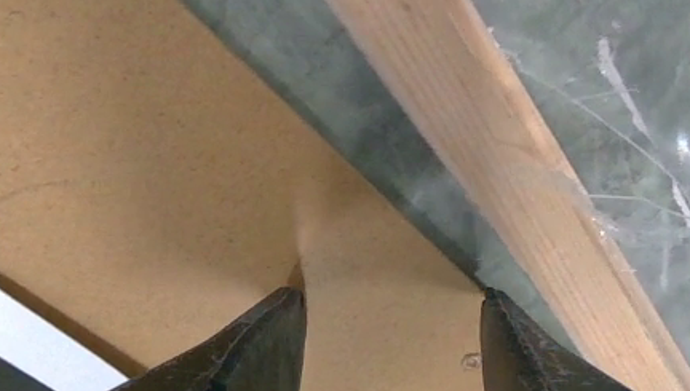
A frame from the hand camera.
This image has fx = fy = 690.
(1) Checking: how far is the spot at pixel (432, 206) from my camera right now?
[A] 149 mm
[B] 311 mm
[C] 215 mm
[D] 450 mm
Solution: A
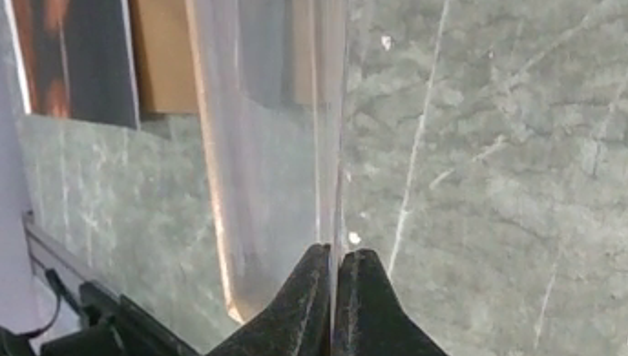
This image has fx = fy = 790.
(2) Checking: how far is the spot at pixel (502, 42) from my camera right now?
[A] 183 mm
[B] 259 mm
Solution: B
